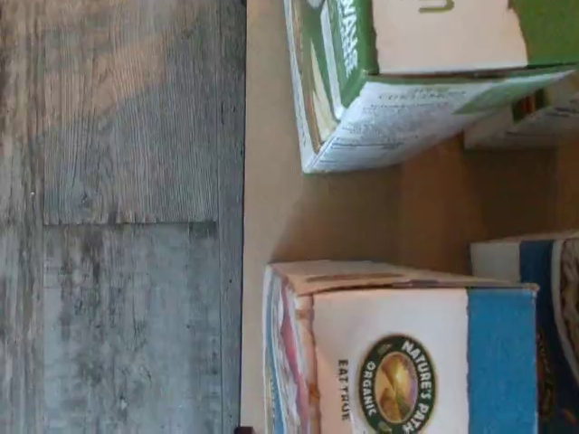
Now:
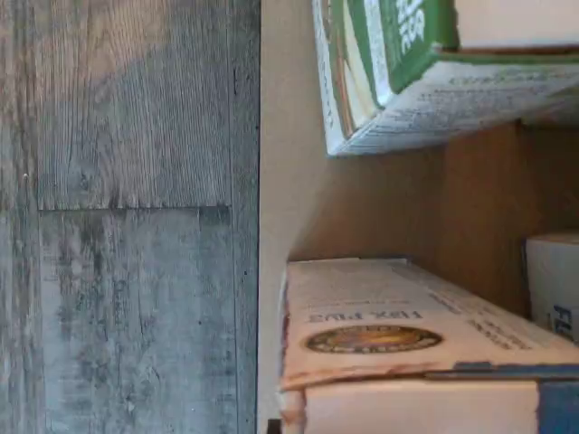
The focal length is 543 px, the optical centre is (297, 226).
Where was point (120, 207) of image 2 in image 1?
[118, 222]
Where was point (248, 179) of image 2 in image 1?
[233, 197]
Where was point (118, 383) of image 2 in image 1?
[113, 383]
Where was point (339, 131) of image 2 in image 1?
[310, 147]
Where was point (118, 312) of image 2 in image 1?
[113, 317]
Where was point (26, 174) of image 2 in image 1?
[34, 192]
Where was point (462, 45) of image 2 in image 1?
[381, 71]
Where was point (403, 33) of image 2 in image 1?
[346, 64]
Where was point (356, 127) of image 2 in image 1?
[322, 141]
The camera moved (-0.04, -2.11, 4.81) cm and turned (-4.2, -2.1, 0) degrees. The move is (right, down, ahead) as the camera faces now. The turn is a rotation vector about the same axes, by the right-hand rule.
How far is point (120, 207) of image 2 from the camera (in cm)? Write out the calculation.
Match in image 1: (118, 222)
Lens distortion: small
Corrected for the turn = (118, 222) rotated by (4.2, 2.1, 0) degrees = (139, 182)
Shift in y = 182 − 207 = -25 px
Pixels from centre = 182 − 226 = -44 px
Depth = (focal length × move down − pixels from centre × move ahead) / shift = (543 × (-2.11) − (-44) × 4.81) / (-25) = (-1145.73 − (-211.64)) / (-25) = -934.09 / (-25) = 37.4 cm
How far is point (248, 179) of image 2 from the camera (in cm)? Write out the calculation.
Match in image 1: (233, 197)
Lens distortion: small
Corrected for the turn = (233, 197) rotated by (4.2, 2.1, 0) degrees = (253, 157)
Shift in y = 157 − 179 = -22 px
Pixels from centre = 157 − 226 = -69 px
Depth = (focal length × move down − pixels from centre × move ahead) / shift = (543 × (-2.11) − (-69) × 4.81) / (-22) = (-1145.73 − (-331.89)) / (-22) = -813.84 / (-22) = 37.0 cm
